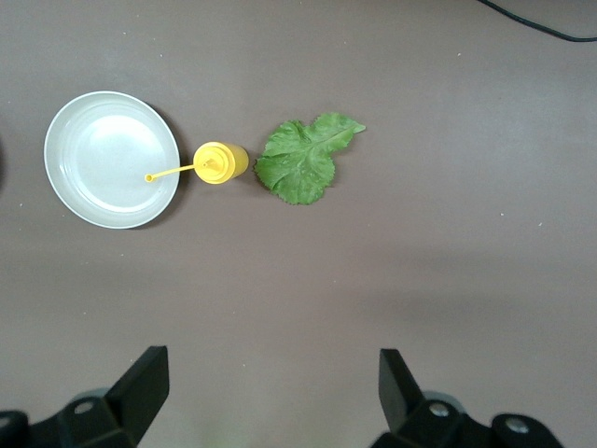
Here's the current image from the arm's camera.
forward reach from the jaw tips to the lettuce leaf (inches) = 15.3
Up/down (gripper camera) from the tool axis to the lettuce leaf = up
